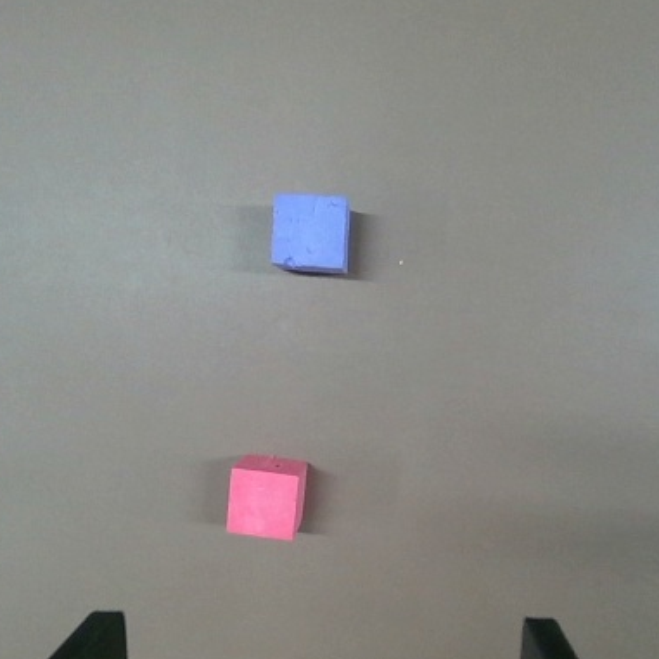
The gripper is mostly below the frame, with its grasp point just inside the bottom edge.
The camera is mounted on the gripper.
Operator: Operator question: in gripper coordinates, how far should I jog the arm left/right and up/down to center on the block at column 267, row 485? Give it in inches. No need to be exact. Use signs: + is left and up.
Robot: (3, -2)
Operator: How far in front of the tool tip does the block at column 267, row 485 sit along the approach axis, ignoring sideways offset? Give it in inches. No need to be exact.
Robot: 17
